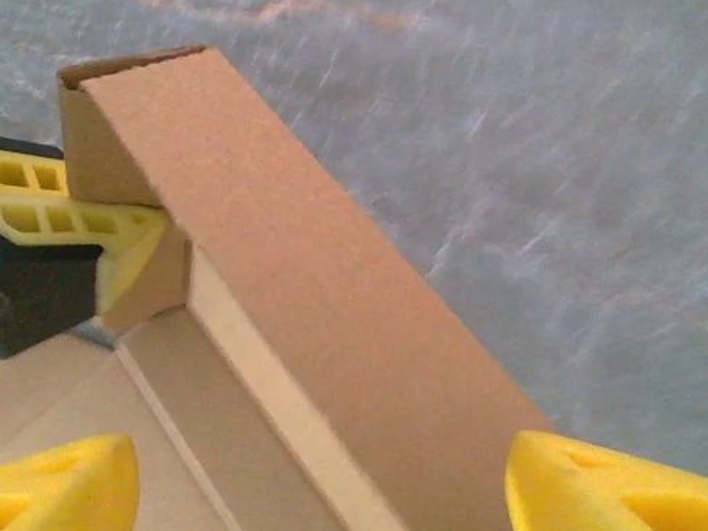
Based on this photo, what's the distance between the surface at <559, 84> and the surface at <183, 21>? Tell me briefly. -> Looks like 0.200 meters.
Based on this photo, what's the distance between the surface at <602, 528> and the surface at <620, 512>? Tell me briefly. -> Looks like 0.003 meters.
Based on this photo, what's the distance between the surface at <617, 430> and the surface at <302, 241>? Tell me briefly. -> Looks like 0.169 meters.
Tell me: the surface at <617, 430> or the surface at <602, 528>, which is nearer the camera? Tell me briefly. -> the surface at <602, 528>
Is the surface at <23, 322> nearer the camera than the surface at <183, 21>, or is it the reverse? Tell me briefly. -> The surface at <23, 322>, it seems.
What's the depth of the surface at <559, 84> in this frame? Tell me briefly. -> Roughly 0.266 meters.
